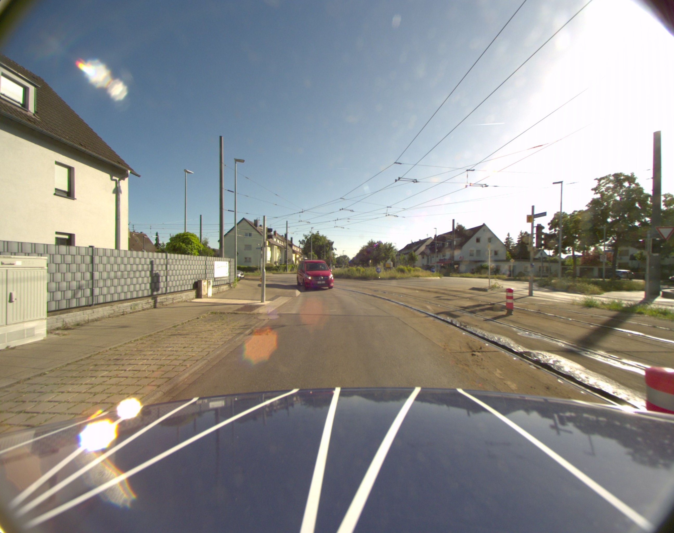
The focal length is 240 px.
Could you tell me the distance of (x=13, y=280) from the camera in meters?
4.07

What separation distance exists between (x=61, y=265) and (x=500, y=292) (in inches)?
697

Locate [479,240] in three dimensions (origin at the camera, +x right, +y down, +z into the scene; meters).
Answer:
(31.42, -6.37, 52.67)

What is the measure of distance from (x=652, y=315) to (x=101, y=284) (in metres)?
16.1

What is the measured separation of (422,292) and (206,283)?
38.1 ft

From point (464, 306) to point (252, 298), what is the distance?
9.52m

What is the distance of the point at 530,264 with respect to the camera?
45.5 meters

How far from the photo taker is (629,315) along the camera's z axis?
761 centimetres

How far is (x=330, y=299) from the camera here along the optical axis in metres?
11.6

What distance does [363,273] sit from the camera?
86.6 feet

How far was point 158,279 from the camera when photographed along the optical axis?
807 centimetres

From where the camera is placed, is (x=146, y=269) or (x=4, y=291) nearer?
(x=4, y=291)

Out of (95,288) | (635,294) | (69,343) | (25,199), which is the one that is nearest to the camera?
(69,343)

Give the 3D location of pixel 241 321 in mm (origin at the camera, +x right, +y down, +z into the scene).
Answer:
(-2991, 1605, 7303)

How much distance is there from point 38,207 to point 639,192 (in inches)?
1977

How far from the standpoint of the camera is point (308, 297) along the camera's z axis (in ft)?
41.2

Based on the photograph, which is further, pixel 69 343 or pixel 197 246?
pixel 197 246

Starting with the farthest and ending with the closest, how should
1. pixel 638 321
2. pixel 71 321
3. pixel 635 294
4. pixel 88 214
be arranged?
pixel 635 294, pixel 88 214, pixel 638 321, pixel 71 321

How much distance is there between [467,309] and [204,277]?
36.8 feet

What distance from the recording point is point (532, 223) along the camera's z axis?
11608 millimetres

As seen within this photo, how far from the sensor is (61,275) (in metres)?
5.21

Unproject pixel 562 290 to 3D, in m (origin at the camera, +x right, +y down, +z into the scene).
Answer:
(14.98, 1.40, 15.79)
